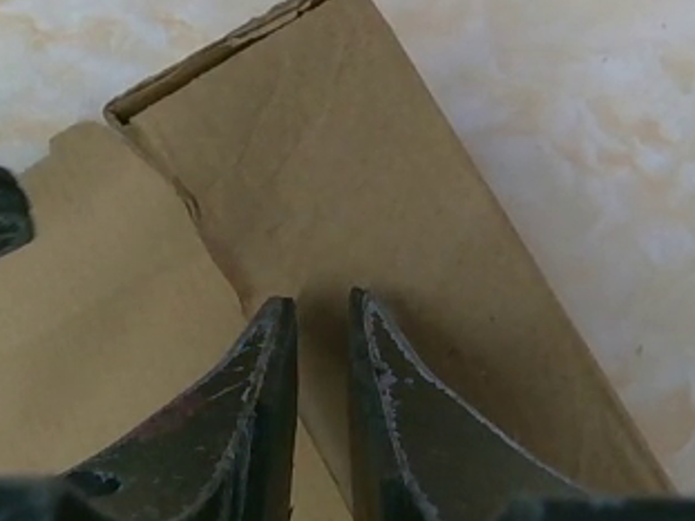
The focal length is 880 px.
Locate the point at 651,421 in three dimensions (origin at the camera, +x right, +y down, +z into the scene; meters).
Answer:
(0.077, 0.041, 0.225)

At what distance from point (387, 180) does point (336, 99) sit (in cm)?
1.7

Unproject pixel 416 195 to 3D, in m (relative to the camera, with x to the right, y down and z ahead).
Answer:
(0.012, -0.011, 0.151)

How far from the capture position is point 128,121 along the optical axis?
0.534 feet

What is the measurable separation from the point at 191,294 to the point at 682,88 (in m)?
0.15

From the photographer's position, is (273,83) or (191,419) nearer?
(191,419)

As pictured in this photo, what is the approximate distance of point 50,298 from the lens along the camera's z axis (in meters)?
0.26

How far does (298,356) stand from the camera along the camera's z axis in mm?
156

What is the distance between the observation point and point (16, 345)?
26.0 centimetres

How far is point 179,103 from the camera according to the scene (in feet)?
0.53

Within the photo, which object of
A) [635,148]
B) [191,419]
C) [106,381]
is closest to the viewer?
[191,419]

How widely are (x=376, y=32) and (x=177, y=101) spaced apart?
3.9 centimetres

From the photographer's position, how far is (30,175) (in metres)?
0.26

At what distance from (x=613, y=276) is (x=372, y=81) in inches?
4.21

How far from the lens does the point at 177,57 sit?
25.8cm

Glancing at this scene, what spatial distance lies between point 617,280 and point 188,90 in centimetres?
12.8

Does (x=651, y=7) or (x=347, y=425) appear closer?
(x=347, y=425)

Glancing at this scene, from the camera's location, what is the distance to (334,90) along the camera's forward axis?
155 millimetres

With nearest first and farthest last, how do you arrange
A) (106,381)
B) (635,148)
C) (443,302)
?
1. (443,302)
2. (635,148)
3. (106,381)

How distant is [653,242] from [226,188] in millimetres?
125

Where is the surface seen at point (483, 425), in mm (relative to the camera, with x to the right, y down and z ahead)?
(14, 17, 93)

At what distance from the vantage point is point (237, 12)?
0.841ft
